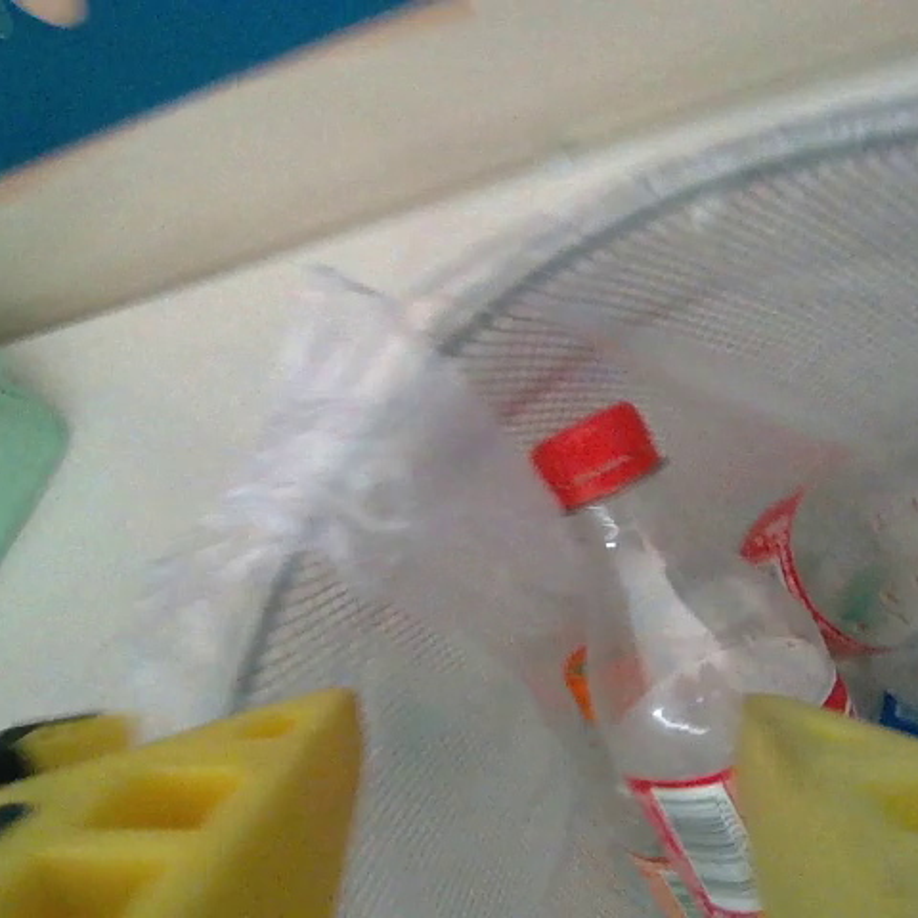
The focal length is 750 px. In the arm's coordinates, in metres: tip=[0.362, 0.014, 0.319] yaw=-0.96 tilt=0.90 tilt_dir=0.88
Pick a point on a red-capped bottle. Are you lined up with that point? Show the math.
Red-capped bottle: pixel (668, 649)
Spot straight below the gripper: (676, 745)
Gap right in the picture ≈ 0.000 m
Gap up in the picture ≈ 0.022 m
Picture right, in the arm's axes = (cos(yaw), sin(yaw)) = (cos(-0.96), sin(-0.96)) = (0.574, -0.819)
Picture up, in the arm's axes = (-sin(yaw), cos(yaw)) = (0.819, 0.574)
Move = gap right × picture right + gap up × picture up = 0.000 × (0.574, -0.819) + 0.022 × (0.819, 0.574) = (0.018, 0.013) m
Target = tip + move = (0.362, 0.014) + (0.018, 0.013) = (0.380, 0.027) m
Distance to move = √(0.018² + 0.013²) = 0.022 m
Lined up (within 0.02 m)? 0.022 ≥ 0.02, so no
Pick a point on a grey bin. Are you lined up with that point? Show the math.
Grey bin: pixel (792, 327)
Spot straight below the gripper: (676, 745)
Gap right in the picture ≈ 0.038 m
Gap up in the picture ≈ 0.099 m
Picture right, in the arm's axes = (cos(yaw), sin(yaw)) = (cos(-0.96), sin(-0.96)) = (0.574, -0.819)
Picture up, in the arm's axes = (-sin(yaw), cos(yaw)) = (0.819, 0.574)
Move = gap right × picture right + gap up × picture up = 0.038 × (0.574, -0.819) + 0.099 × (0.819, 0.574) = (0.103, 0.026) m
Target = tip + move = (0.362, 0.014) + (0.103, 0.026) = (0.465, 0.040) m
Distance to move = √(0.103² + 0.026²) = 0.106 m
Lined up (within 0.02 m)? 0.106 ≥ 0.02, so no
